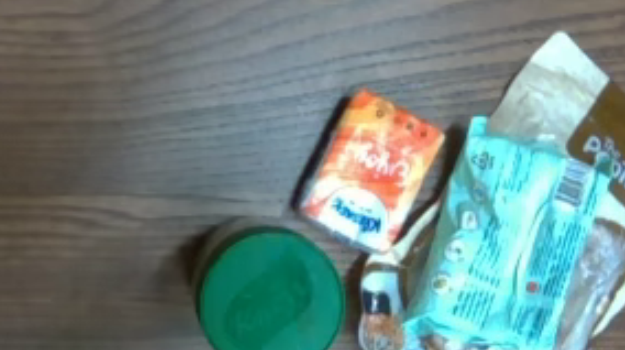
the teal packet located at (522, 194) span - 108 millimeters.
width across the teal packet located at (522, 194) - 72 millimeters.
the teal packet located at (522, 194) depth (from camera) - 373 millimeters.
